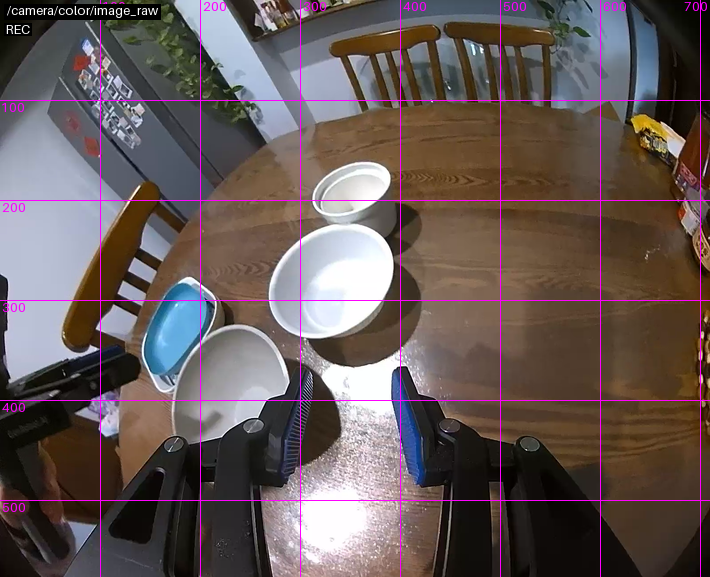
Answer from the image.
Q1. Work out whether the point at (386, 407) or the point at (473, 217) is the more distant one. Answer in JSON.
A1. {"estimate": "point at (473, 217)"}

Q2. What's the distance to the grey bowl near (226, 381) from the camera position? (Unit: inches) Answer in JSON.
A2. {"estimate_in": 9.9}

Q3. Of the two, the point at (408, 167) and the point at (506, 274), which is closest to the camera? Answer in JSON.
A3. {"estimate": "point at (506, 274)"}

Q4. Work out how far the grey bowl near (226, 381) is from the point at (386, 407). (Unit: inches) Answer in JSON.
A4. {"estimate_in": 6.4}

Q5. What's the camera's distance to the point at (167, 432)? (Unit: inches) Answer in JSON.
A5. {"estimate_in": 10.5}

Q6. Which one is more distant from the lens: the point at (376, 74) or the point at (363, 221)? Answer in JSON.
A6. {"estimate": "point at (376, 74)"}

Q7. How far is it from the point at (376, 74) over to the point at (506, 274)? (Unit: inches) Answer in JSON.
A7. {"estimate_in": 42.5}

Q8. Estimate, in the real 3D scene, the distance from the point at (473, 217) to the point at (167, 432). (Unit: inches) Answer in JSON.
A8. {"estimate_in": 18.0}

